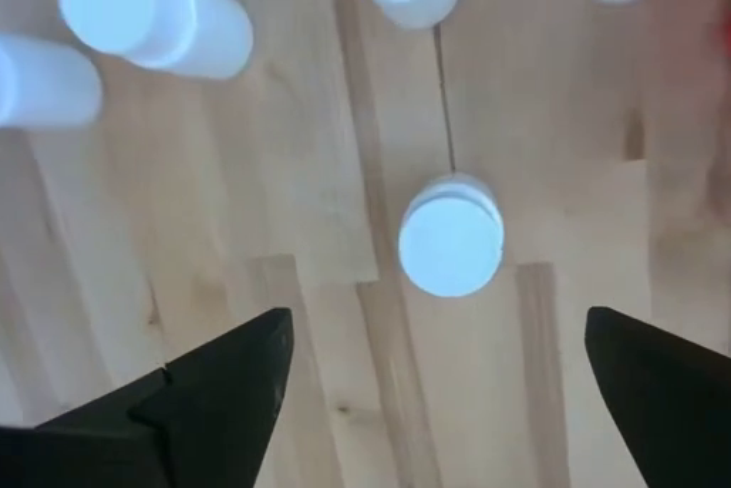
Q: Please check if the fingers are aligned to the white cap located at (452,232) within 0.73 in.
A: yes
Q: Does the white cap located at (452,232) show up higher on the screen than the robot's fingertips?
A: yes
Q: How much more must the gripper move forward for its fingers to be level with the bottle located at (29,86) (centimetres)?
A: roughly 11.2 cm
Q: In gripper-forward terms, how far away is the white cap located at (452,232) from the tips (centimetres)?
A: roughly 5.4 cm
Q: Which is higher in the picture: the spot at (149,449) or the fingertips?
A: the fingertips
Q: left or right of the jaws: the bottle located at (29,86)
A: left
